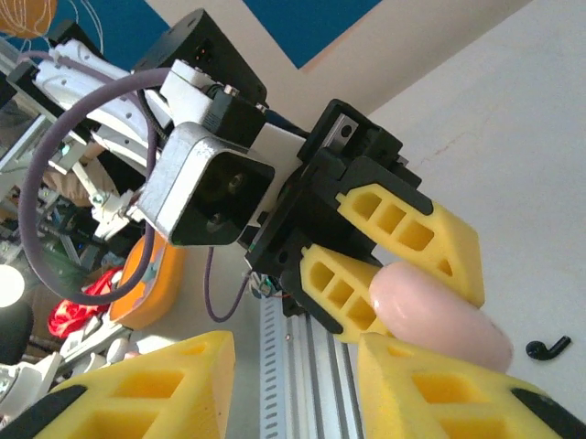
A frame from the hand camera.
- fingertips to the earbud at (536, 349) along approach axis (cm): 14.2
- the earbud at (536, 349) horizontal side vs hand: right
